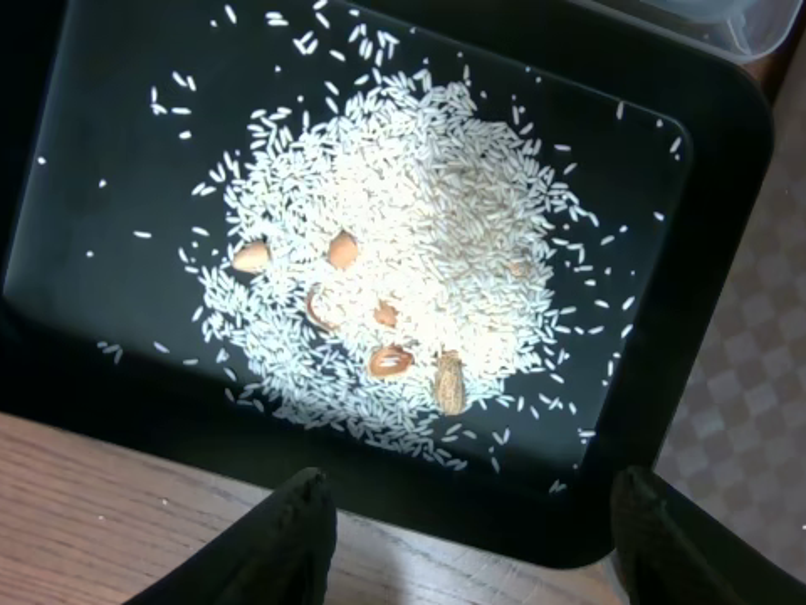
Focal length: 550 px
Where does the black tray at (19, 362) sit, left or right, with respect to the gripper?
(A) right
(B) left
B
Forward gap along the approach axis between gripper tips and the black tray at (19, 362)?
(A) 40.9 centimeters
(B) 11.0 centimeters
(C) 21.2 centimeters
B
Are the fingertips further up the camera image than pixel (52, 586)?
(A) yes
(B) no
A
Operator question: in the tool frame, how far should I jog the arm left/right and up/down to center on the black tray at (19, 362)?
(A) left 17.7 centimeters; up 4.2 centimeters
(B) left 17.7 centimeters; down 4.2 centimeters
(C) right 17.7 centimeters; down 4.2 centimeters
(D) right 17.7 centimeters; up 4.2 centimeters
B
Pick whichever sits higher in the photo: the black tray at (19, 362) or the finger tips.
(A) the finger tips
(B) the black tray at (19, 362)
B
